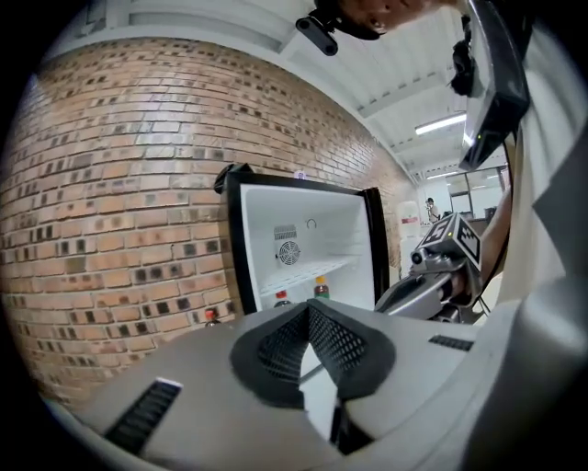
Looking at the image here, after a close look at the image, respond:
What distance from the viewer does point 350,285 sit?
48.6 centimetres

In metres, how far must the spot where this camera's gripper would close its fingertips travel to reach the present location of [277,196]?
0.218

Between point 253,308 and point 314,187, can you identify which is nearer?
point 253,308

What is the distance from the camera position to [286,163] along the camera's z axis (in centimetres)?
67.8

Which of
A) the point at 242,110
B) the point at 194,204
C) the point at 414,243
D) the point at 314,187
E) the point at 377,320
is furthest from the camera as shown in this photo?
the point at 414,243

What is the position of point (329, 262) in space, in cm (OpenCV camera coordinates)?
(8.7, 10.6, 45.2)

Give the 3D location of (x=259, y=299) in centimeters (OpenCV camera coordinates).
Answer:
(-7.3, 11.3, 20.9)

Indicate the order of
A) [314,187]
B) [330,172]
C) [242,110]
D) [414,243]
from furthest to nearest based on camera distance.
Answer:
1. [414,243]
2. [330,172]
3. [242,110]
4. [314,187]

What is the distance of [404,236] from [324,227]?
1.468 metres

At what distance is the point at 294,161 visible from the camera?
0.714 metres

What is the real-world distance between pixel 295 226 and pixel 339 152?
2.854 feet

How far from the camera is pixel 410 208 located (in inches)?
55.84

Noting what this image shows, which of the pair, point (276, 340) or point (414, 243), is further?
point (414, 243)

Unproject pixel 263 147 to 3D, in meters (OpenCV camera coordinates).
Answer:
(-0.196, -0.406, 0.599)

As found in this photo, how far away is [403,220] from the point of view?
1.462 metres

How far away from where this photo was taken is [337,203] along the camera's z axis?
16.94 inches

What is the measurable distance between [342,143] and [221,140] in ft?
3.243

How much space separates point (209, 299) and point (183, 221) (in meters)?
0.291

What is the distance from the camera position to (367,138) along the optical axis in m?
1.503

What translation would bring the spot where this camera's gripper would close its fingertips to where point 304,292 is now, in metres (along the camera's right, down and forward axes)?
(-0.004, 0.186, 0.406)

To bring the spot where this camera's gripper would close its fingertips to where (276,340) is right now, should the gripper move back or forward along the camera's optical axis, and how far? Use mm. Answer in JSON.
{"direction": "back", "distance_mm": 44}

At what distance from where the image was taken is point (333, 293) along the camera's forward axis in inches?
21.70

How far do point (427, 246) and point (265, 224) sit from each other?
416 millimetres

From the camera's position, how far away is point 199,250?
16.29 inches

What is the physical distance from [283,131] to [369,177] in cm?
107.3

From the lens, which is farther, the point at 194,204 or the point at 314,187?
the point at 194,204

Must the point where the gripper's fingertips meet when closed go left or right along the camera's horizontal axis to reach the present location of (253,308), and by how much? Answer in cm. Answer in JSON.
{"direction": "left", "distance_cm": 9.0}
